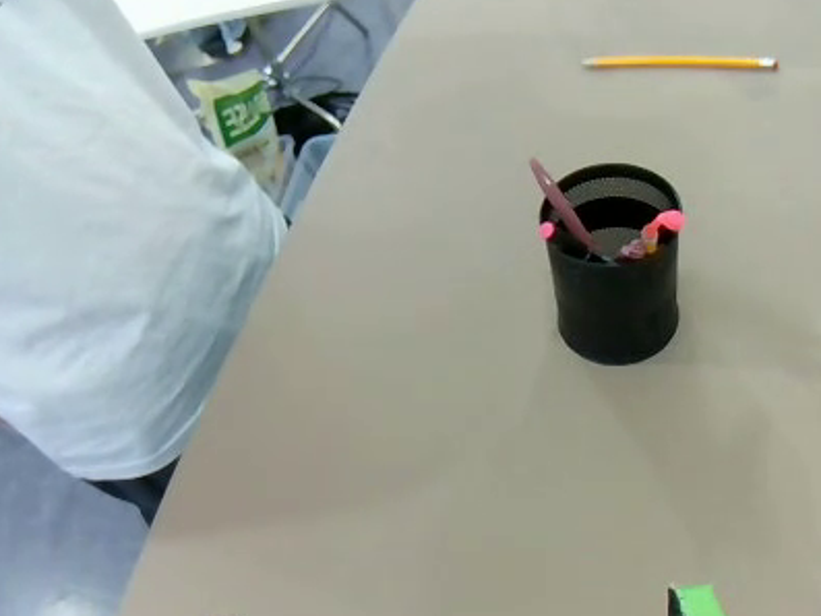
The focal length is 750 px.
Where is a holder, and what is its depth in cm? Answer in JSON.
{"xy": [615, 267], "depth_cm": 39.8}
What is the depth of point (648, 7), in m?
0.677
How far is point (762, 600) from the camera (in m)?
0.386
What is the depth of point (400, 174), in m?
0.620
